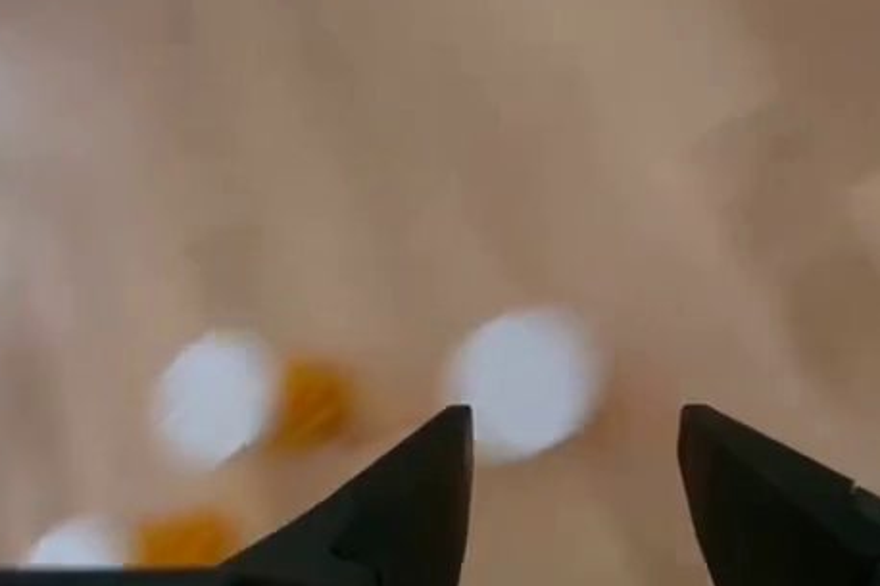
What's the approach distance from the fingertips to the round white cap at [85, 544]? The forward offset of the round white cap at [85, 544] from the gripper's fingertips along the approach axis is 85 millimetres.
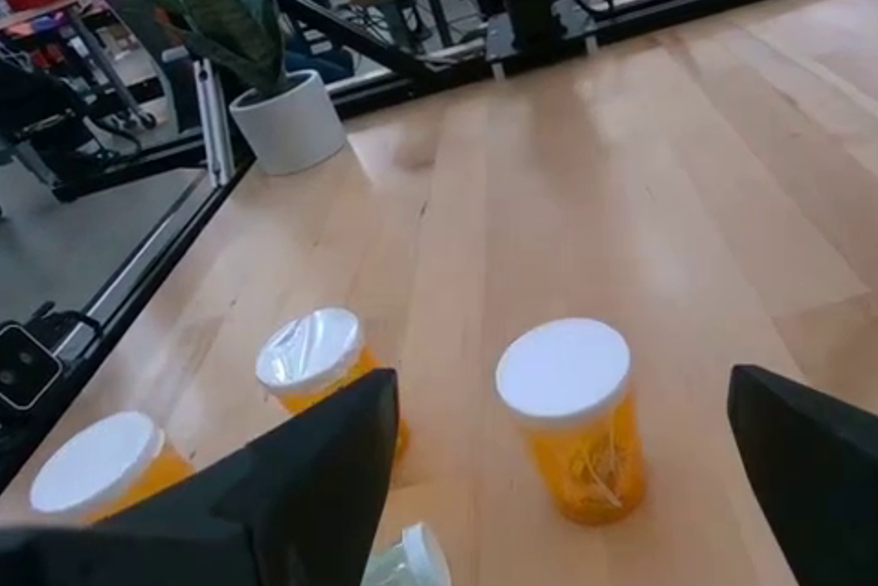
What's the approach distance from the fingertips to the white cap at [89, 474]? The forward offset of the white cap at [89, 474] from the gripper's fingertips along the approach axis is 80 millimetres.
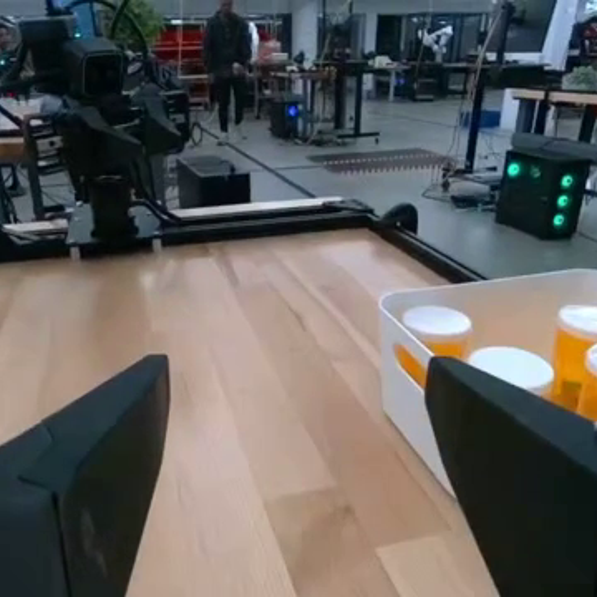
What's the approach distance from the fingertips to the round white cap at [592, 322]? The forward offset of the round white cap at [592, 322] from the gripper's fingertips along the approach axis is 221 millimetres.
